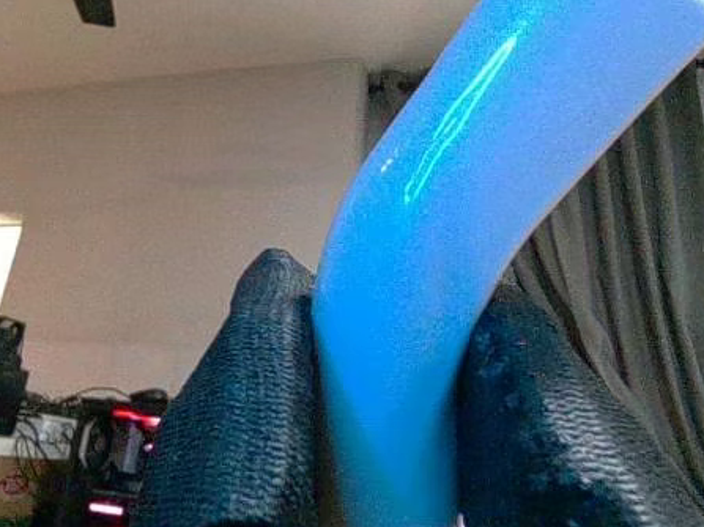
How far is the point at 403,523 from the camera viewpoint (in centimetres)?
7.7

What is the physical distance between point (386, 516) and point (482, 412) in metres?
0.018

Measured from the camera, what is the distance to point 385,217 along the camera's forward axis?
0.074 meters

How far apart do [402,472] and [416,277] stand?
0.074 ft

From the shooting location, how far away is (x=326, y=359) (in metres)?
0.076

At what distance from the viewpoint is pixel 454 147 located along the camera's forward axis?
73 mm

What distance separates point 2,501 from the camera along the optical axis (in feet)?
3.540

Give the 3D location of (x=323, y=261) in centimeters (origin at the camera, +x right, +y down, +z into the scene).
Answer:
(-0.4, 0.0, 8.2)

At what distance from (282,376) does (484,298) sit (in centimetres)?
2.5

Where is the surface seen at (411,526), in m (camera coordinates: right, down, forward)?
(0.007, 0.031, 0.077)

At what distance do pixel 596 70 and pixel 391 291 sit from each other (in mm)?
34

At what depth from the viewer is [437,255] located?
7.3 centimetres

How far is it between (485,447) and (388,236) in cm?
2.5

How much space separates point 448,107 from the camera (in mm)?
75

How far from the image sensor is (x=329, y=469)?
7.6 centimetres

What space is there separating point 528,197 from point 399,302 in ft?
0.064

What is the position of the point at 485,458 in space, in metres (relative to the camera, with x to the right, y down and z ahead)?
(0.014, 0.020, 0.069)

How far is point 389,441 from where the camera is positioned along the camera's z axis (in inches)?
2.93
